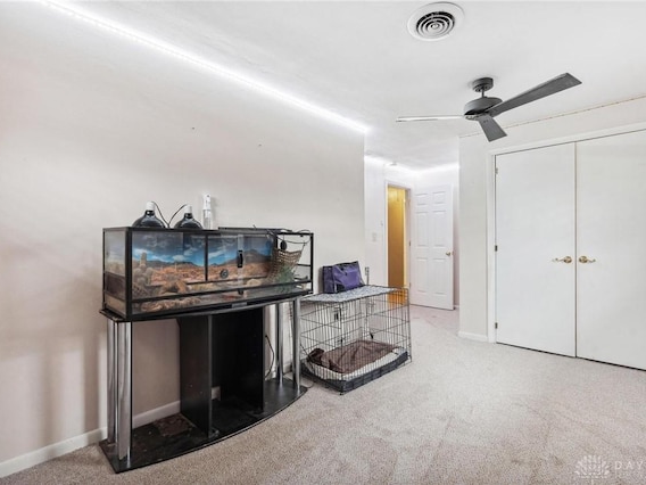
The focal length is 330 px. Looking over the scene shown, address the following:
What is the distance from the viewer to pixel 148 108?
7.20 feet

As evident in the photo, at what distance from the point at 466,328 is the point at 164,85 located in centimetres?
383

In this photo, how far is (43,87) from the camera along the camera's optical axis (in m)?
1.84

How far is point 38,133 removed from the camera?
183 cm

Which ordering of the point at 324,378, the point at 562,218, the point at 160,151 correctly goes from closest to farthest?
the point at 160,151 < the point at 324,378 < the point at 562,218

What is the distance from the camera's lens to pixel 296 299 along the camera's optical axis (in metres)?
2.52

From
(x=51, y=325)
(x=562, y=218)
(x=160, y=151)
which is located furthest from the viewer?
(x=562, y=218)

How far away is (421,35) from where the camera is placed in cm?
199

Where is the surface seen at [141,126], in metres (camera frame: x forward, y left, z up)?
(2.17, 1.15, 0.73)

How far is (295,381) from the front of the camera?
103 inches

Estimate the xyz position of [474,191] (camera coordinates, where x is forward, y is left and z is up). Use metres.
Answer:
(3.82, -1.79, 0.59)

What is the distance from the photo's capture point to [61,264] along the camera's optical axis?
1.89 m

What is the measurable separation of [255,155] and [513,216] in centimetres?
279

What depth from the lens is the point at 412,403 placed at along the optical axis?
2.36 metres

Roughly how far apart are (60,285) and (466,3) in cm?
266

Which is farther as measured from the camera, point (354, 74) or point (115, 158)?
point (354, 74)

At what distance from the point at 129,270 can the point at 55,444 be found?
1114mm

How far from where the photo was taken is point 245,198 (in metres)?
2.69

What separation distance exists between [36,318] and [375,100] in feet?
9.25

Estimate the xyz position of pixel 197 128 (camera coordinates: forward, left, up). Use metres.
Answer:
(2.42, 0.89, 0.81)

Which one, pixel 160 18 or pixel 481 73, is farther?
pixel 481 73

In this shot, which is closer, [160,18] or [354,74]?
[160,18]

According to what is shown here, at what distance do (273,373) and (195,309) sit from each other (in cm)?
127
